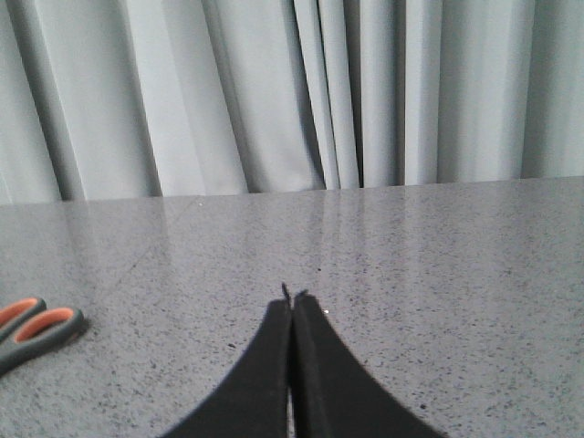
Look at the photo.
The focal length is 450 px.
From the camera, how far is pixel [440, 115]?
A. 298 millimeters
B. 437 millimeters
C. 640 millimeters
C.
Who is nearer to the camera, pixel [320, 245] or pixel [337, 99]?
A. pixel [337, 99]
B. pixel [320, 245]
B.
Give me the range from the camera to pixel [421, 164].
A. 393 millimeters
B. 1710 millimeters
C. 641 millimeters
D. 1047 millimeters
C.
Pixel [51, 272] or pixel [363, 127]: which one is farther away from the camera?
A. pixel [51, 272]
B. pixel [363, 127]
B.
How far from the camera would you say pixel [93, 39] is?
A. 626 millimeters
B. 2442 millimeters
C. 4824 millimeters
D. 1236 millimeters
A.
